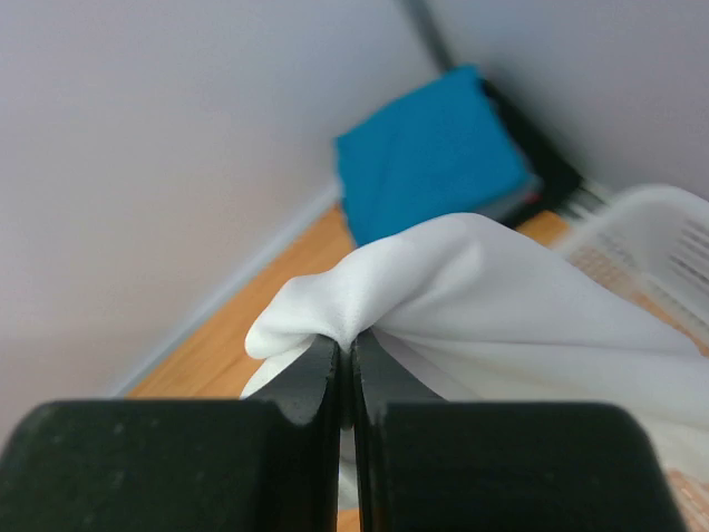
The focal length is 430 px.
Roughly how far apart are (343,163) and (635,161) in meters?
0.332

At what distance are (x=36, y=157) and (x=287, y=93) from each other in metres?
0.320

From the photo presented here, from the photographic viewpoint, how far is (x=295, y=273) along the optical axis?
708mm

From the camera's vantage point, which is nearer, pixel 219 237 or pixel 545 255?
pixel 545 255

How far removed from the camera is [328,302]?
12.9cm

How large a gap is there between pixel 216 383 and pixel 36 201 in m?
0.368

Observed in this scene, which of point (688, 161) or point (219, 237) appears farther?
point (219, 237)

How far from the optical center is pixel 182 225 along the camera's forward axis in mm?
659

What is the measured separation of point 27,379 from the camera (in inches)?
28.86

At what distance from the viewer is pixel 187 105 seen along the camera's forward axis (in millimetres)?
544

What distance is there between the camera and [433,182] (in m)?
0.488

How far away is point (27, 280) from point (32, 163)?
0.194 m

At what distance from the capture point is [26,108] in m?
0.474

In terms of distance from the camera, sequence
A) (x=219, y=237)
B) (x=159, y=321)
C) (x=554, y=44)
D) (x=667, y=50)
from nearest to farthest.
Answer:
(x=667, y=50) → (x=554, y=44) → (x=219, y=237) → (x=159, y=321)

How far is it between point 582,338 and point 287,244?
63.3 centimetres

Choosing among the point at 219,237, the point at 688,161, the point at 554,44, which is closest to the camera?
the point at 688,161

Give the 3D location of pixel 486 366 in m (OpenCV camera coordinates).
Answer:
(0.044, 0.033, 0.143)

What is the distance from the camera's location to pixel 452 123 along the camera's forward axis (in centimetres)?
49.9

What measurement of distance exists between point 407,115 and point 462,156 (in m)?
0.105

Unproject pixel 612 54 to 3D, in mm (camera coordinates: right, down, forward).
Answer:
(199, -163, 330)

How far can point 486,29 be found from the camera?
47.5 cm

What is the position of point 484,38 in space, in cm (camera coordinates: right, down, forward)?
(15.0, -26.2, 49.4)

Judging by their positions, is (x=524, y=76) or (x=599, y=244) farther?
(x=524, y=76)
